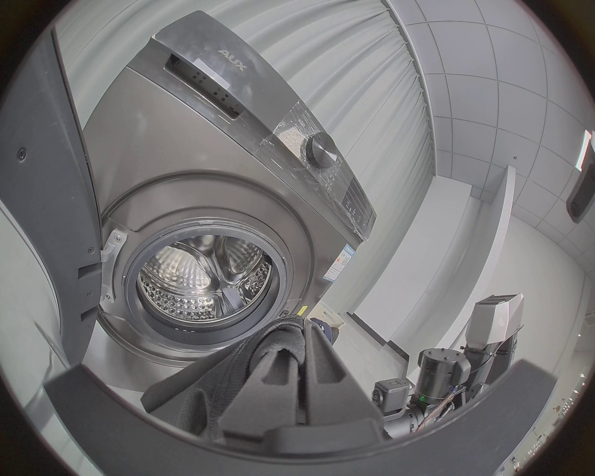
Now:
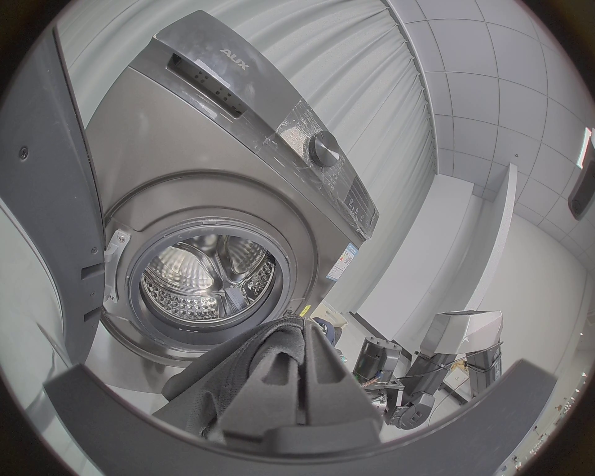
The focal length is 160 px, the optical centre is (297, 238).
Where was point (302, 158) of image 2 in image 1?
[299, 159]
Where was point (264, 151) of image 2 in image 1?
[261, 152]
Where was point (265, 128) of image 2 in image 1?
[262, 129]
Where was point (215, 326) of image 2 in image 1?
[212, 326]
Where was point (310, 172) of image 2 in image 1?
[307, 173]
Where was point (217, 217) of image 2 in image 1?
[213, 217]
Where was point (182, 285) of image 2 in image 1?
[179, 285]
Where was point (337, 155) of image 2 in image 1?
[334, 157]
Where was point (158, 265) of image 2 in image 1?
[155, 265]
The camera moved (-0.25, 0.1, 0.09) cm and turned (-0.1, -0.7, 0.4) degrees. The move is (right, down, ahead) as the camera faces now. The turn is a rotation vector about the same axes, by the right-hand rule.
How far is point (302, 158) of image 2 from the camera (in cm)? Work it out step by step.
Same point in image 1: (299, 159)
Lens distortion: small
With the camera's turn undone = (299, 159) rotated by (0.1, 0.7, -0.4) degrees = (300, 159)
Parallax in x = 300 - 302 = -2 px, too small to triangulate
Depth by eye ~ 23.2 cm
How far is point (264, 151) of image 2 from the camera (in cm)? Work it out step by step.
Same point in image 1: (261, 152)
Lens distortion: too large to triangulate
Depth by eye ~ 20.6 cm
